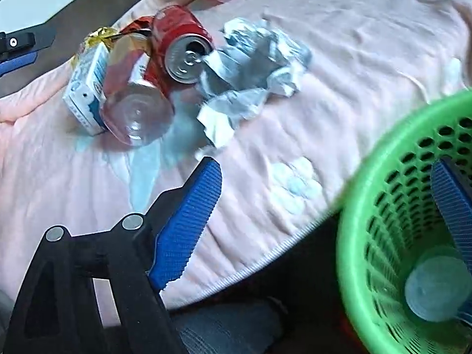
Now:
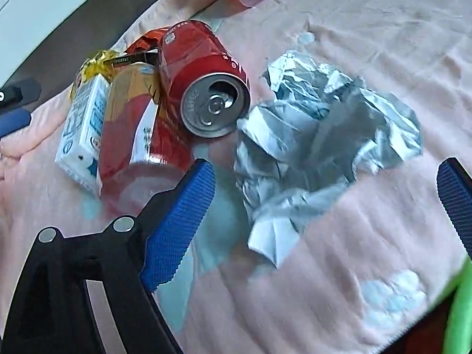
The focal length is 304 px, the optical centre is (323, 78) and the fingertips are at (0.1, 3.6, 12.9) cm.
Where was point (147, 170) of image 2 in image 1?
[139, 89]
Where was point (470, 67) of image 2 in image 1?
[370, 37]
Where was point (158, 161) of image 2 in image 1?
[148, 84]
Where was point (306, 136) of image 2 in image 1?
[244, 67]
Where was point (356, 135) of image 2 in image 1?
[273, 63]
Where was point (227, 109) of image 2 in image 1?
[197, 63]
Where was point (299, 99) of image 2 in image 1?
[243, 46]
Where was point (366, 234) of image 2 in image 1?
[277, 132]
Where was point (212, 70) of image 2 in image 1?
[189, 32]
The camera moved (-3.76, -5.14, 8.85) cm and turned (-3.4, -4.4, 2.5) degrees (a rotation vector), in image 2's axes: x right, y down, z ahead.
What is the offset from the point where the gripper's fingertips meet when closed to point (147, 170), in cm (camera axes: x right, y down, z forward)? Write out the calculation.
Same point in image 1: (139, 89)
Lens distortion: too large to triangulate
Depth by eye ≈ 14.8 cm
Right of the camera ≈ -10.2 cm
Down from the camera ≈ 5.3 cm
Offset = (right, down, depth) - fingertips = (-10.2, 5.3, 14.8) - (0.1, 3.6, 12.9) = (-10.3, 1.7, 1.9) cm
Is that point where the fingertips would close? no
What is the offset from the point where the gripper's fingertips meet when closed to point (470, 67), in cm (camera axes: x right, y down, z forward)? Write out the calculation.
Same point in image 1: (370, 37)
Lens distortion: too large to triangulate
Depth by eye ≈ 19.6 cm
Right of the camera ≈ 10.3 cm
Down from the camera ≈ -0.8 cm
Offset = (right, down, depth) - fingertips = (10.3, -0.8, 19.6) - (0.1, 3.6, 12.9) = (10.2, -4.4, 6.7) cm
Is that point where the fingertips would close? no
